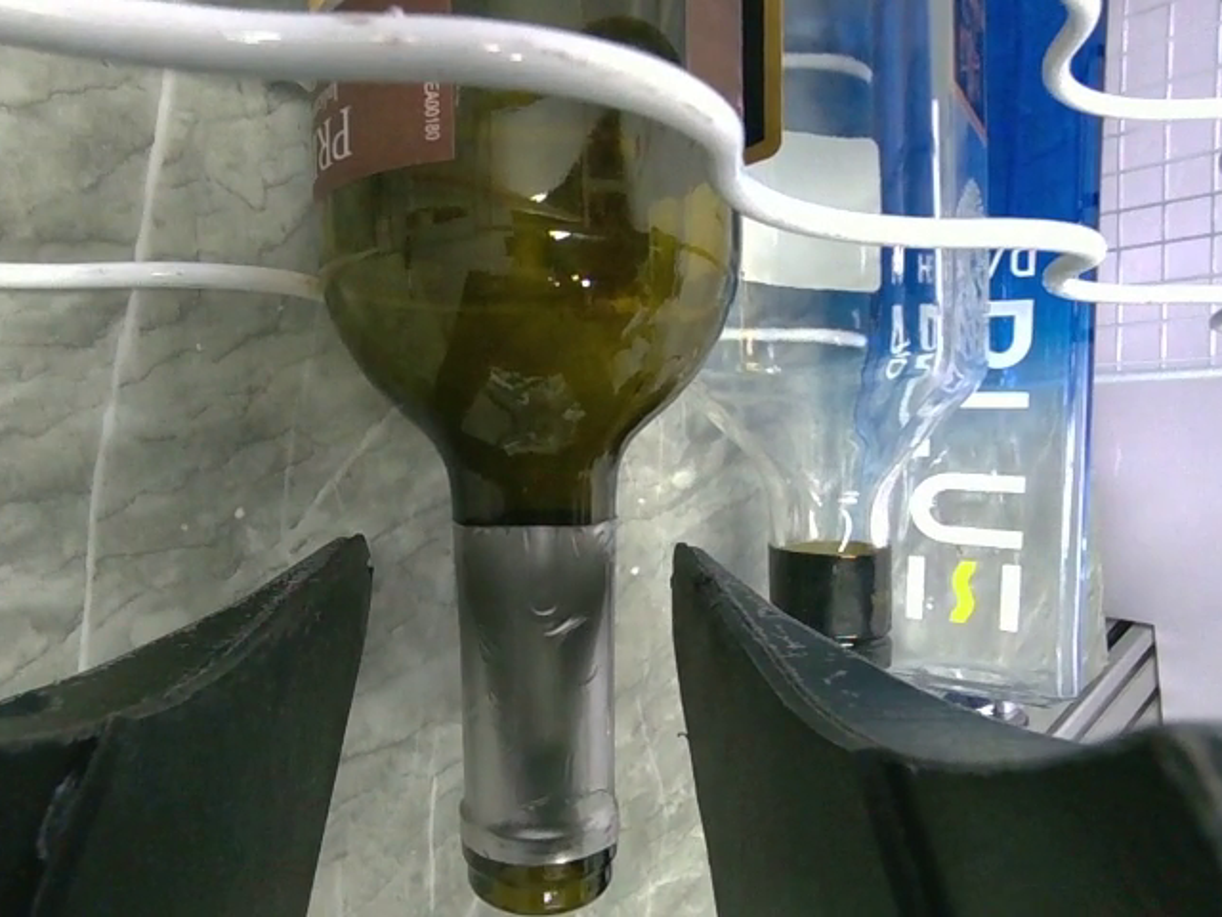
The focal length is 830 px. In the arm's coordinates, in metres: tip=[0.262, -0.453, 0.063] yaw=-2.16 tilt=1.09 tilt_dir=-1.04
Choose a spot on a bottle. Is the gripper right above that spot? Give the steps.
Bottle: at (529, 256)
Spot straight below the gripper: (519, 560)
Offset right in the picture ≈ -0.020 m
Offset up in the picture ≈ 0.046 m
Picture right, in the arm's axes = (cos(yaw), sin(yaw)) = (cos(-2.16), sin(-2.16)) = (-0.556, -0.831)
Picture up, in the arm's axes = (-sin(yaw), cos(yaw)) = (0.831, -0.556)
Move = offset right * picture right + offset up * picture up = -0.020 * (-0.556, -0.831) + 0.046 * (0.831, -0.556) = (0.049, -0.009) m
New position = tip + move = (0.262, -0.453) + (0.049, -0.009) = (0.311, -0.462) m
Distance to move = sqrt(0.049^2 + (-0.009)^2) = 0.050 m
Lined up (within 0.02 m)? 0.050 >= 0.02, so no
